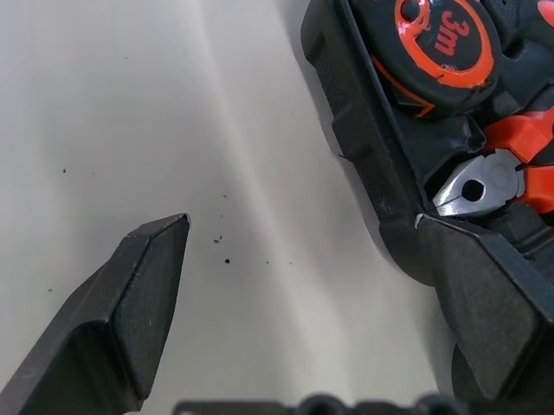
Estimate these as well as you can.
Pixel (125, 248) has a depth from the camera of 2.9 inches.
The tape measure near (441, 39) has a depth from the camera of 4.6 inches.
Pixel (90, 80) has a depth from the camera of 4.4 inches.
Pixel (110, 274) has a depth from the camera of 2.6 inches.
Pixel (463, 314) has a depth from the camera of 3.1 inches.
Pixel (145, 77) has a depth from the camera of 4.7 inches.
